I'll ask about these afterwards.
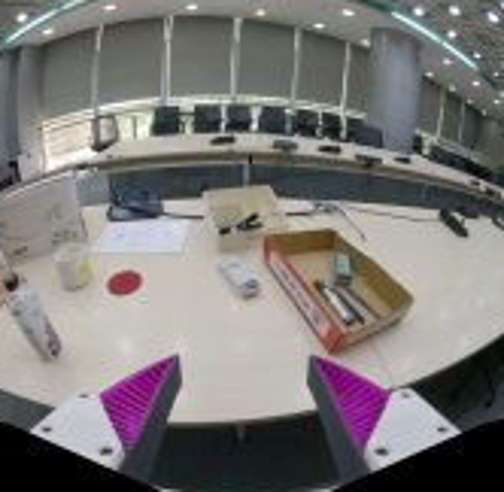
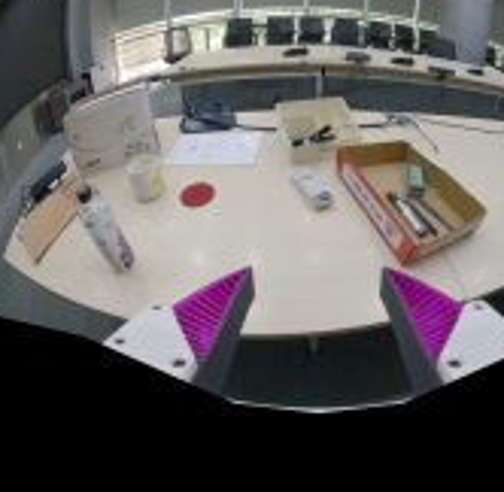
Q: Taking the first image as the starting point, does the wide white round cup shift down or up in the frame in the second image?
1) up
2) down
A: 1)
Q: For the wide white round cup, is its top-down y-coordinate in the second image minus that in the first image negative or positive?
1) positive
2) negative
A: 2)
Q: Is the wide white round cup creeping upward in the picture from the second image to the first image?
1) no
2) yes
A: 1)
